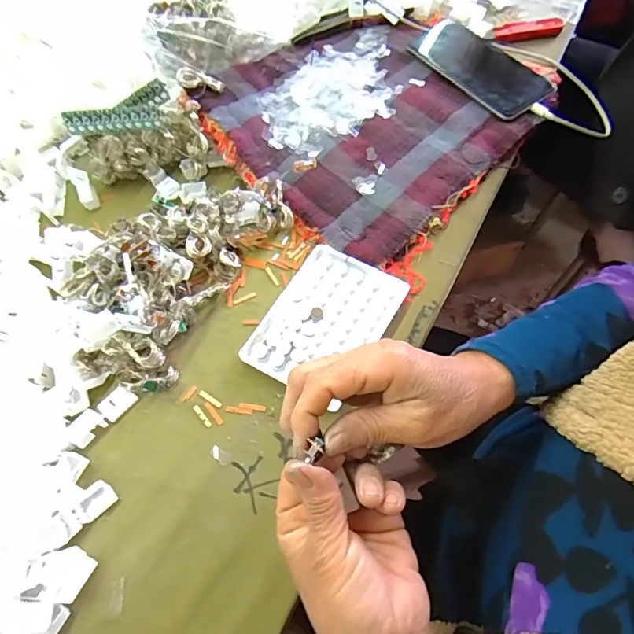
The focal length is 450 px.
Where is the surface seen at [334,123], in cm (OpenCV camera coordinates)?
(1.9, -20.3, 47.7)

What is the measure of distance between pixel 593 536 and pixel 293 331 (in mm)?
240

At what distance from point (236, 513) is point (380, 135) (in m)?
0.382

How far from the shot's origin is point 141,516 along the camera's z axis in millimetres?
331

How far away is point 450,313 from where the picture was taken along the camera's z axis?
123.3 centimetres

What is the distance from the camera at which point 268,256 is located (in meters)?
0.430

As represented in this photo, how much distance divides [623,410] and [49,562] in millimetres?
375

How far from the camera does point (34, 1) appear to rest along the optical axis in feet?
1.811

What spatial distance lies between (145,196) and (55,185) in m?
0.095

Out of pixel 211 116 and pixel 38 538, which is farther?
pixel 211 116

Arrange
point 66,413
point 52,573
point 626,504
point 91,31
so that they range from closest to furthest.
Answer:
point 626,504 → point 52,573 → point 66,413 → point 91,31

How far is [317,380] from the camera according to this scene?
0.801ft

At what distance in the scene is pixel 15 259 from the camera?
1.398 feet

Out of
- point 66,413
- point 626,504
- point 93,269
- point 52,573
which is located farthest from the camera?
point 93,269

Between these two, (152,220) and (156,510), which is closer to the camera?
(156,510)

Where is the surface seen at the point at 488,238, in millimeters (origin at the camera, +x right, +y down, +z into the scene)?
(479, -219, 1268)

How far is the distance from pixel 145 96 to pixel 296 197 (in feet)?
0.587

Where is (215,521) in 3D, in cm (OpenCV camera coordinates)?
(-7.3, 14.7, 32.6)

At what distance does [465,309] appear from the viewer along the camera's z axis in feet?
4.051

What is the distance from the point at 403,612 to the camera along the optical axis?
0.784 feet

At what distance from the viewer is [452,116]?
1.559 ft

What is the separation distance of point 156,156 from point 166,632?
0.420 metres

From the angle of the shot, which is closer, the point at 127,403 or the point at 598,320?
the point at 598,320
